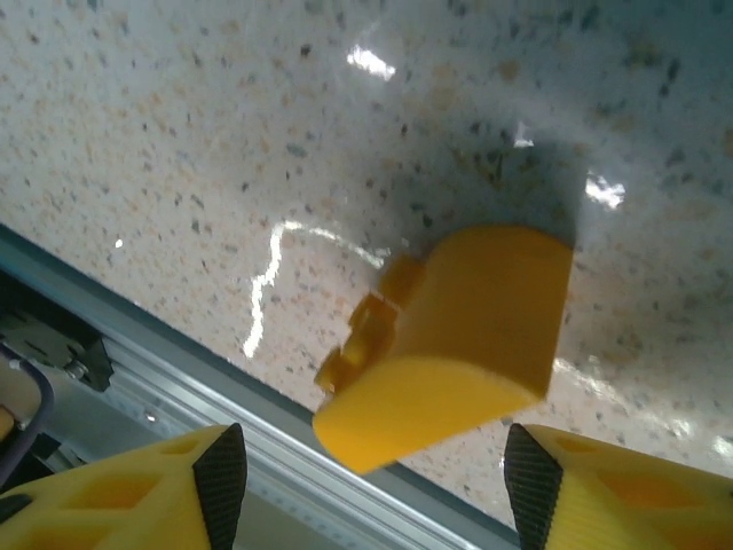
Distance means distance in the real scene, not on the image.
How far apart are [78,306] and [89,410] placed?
0.155 meters

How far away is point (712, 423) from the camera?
0.091 metres

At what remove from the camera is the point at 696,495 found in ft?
0.200

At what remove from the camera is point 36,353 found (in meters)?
0.253

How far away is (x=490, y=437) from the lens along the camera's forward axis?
0.132 metres

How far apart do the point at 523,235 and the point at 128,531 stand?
72 mm

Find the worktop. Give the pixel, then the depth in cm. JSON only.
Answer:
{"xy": [172, 138], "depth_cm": 10.1}

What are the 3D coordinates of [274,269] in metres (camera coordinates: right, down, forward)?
(-0.025, -0.003, 0.120)

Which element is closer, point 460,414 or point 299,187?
point 460,414

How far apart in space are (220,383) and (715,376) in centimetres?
18.6

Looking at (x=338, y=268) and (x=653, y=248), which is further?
(x=338, y=268)

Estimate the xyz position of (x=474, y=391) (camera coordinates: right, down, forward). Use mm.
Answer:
(15, 16, 63)

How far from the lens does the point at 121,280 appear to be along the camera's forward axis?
16.6 centimetres

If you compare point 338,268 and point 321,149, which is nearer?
point 321,149

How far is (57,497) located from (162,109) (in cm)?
7.6

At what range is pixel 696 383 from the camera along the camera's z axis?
0.086m

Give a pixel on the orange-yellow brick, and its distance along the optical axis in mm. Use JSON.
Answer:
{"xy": [470, 320], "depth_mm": 66}

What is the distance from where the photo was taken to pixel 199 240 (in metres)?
0.125

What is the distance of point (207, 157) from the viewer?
0.331 feet
